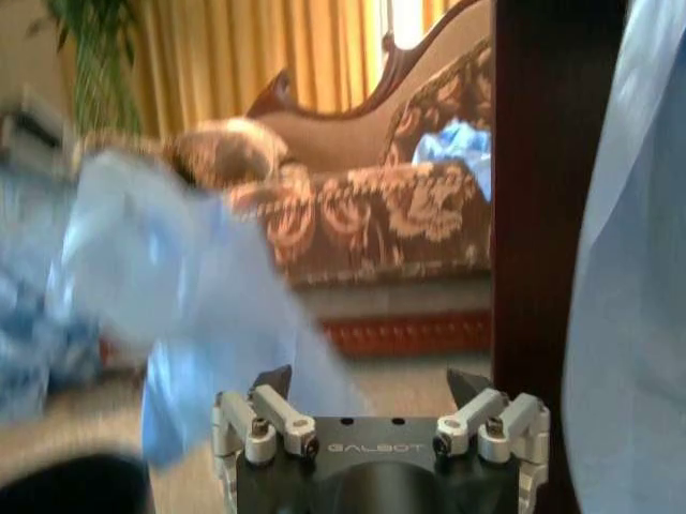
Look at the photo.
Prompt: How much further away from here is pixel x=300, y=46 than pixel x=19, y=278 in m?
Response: 1.11 m

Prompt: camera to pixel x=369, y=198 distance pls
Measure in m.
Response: 0.92 m

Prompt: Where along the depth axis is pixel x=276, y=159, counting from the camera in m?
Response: 1.58 m

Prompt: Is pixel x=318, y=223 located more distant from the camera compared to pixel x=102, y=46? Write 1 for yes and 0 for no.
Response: 0

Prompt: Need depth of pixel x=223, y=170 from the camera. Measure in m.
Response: 1.09 m

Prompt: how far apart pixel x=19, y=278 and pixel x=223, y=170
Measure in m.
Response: 0.89 m

